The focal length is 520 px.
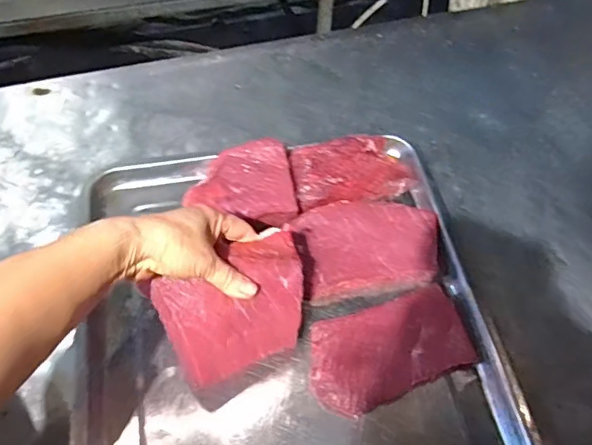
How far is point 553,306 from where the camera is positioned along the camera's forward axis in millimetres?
537

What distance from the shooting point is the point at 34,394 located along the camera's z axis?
0.480 meters

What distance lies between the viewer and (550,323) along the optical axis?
1.730 ft

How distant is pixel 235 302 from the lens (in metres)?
0.443

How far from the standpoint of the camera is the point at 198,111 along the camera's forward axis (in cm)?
66.7

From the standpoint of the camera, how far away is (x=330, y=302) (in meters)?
0.536

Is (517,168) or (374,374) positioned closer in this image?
(374,374)

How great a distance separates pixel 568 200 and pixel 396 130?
0.217m

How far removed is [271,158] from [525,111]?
1.150 feet

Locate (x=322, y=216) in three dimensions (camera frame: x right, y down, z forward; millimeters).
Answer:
(29, -6, 565)

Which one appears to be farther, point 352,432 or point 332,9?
point 332,9

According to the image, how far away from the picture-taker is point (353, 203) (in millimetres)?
571

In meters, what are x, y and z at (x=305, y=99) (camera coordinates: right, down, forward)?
(0.012, -0.162, 0.688)

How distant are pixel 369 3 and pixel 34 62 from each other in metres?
0.855

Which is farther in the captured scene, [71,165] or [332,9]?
[332,9]

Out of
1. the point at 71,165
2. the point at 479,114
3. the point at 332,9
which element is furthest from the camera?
the point at 332,9

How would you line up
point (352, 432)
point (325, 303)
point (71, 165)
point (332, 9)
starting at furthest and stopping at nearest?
point (332, 9)
point (71, 165)
point (325, 303)
point (352, 432)

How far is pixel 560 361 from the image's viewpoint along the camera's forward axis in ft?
1.664

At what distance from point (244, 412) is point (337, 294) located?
0.146m

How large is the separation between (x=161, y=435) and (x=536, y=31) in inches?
28.59

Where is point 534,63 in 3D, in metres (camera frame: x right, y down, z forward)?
(0.333, -0.222, 0.730)

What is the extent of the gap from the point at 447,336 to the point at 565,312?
0.137 m

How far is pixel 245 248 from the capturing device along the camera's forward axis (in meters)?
0.466
